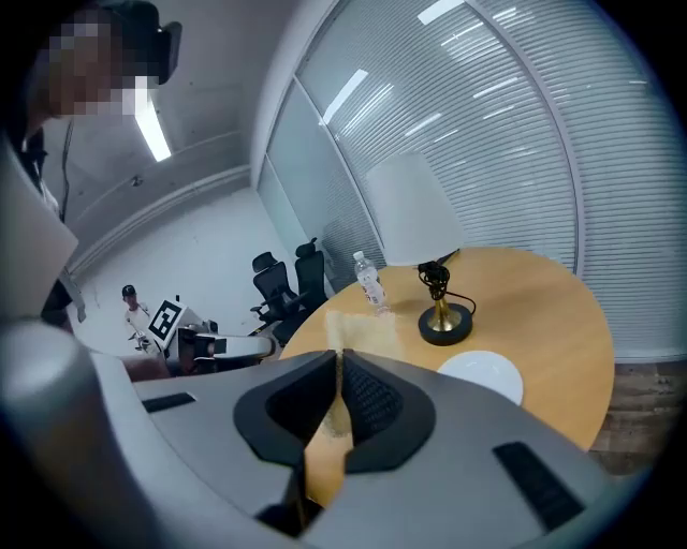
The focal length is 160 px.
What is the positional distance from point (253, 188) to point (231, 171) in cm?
57.7

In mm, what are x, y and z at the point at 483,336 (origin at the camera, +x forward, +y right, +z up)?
(271, 301, -138)

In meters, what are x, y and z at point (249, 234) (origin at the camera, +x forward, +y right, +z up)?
(2.802, -1.795, 0.729)

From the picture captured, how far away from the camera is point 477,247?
2.098 ft

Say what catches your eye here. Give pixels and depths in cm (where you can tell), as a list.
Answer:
- yellow sponge (357, 330)
- white plate (480, 376): 20.4 cm

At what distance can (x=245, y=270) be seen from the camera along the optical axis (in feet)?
8.986

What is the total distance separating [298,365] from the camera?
0.083m

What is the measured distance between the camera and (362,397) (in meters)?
0.081

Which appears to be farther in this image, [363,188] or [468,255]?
[363,188]

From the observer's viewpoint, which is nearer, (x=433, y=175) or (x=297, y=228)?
(x=433, y=175)

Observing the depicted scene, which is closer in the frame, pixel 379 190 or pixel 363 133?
pixel 379 190

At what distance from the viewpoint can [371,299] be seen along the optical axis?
51.2 centimetres

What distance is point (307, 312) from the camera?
173.1cm

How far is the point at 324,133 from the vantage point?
3.271ft

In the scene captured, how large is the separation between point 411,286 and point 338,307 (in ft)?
1.127

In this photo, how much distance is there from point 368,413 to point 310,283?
1662mm

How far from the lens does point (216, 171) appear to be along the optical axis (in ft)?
7.196

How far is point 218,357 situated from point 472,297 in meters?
0.578
